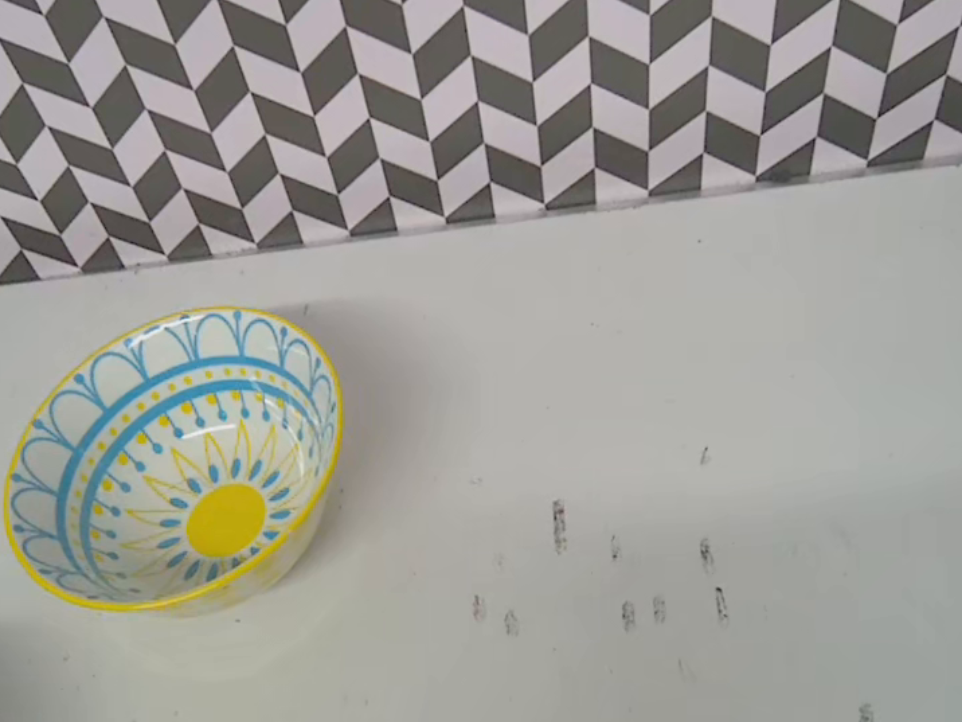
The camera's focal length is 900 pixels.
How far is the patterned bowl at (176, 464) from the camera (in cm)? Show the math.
Actual span ≈ 10.6 cm
Opposite edges: (173, 315), (173, 605)
Span in pixels = 605 - 315 = 290 px
Depth = focal length * actual span / span in pixels = 900 * 10.6 / 290 = 32.9 cm
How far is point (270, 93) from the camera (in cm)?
40.4
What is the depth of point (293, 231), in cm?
45.6
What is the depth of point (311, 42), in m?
0.386
